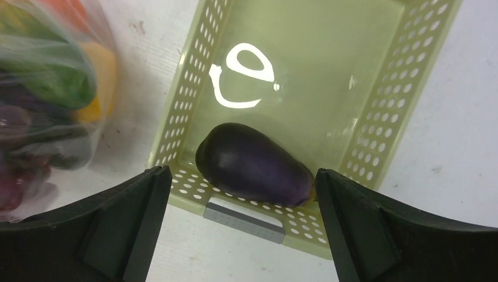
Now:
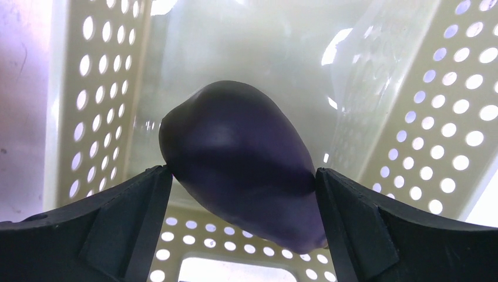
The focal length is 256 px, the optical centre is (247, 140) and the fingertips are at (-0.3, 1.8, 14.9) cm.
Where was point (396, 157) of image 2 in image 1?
[355, 154]
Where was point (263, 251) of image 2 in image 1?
[263, 206]
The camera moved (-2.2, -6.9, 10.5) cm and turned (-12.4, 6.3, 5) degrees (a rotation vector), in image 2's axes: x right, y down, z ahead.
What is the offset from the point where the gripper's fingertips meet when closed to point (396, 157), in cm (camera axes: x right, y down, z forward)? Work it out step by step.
Match in image 1: (355, 154)
Lens distortion: small
Corrected for the turn = (355, 154) rotated by (12.4, -6.3, -5) degrees = (323, 91)
Parallax in x = 323 - 396 = -73 px
Pixels from centre = 323 - 247 = 76 px
Depth = (focal length * move right - pixels from centre * move ahead) / parallax = (256 * (-2.2) - 76 * 10.5) / (-73) = (-563.2 - 798) / (-73) = -1361.2 / (-73) = 18.6 cm
Right of the camera ≈ 11.0 cm
Down from the camera ≈ 1.3 cm
From the fingertips = (right, down, depth) - fingertips = (11.0, 1.3, 18.6) - (-0.3, 1.8, 14.9) = (11.3, -0.5, 3.7) cm
Between the fingers? no
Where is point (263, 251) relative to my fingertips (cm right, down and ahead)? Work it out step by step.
Match in image 1: (263, 206)
Lens distortion: small
Corrected for the turn = (263, 206) rotated by (12.4, -6.3, -5) degrees = (238, 149)
Parallax in y = 149 - 251 = -102 px
Pixels from centre = 149 - 140 = 9 px
Depth = (focal length * move down - pixels from centre * move ahead) / parallax = (256 * (-6.9) - 9 * 10.5) / (-102) = (-1766.4 - 94.5) / (-102) = -1860.9 / (-102) = 18.2 cm
Right of the camera = (x - centre x) * depth / focal length = (263 - 247) * 18.2 / 256 = 1.1 cm
Down from the camera = (y - centre y) * depth / focal length = (251 - 140) * 18.2 / 256 = 7.9 cm
From the fingertips = (right, down, depth) - fingertips = (1.1, 7.9, 18.2) - (-0.3, 1.8, 14.9) = (1.4, 6.1, 3.3) cm
Between the fingers? no
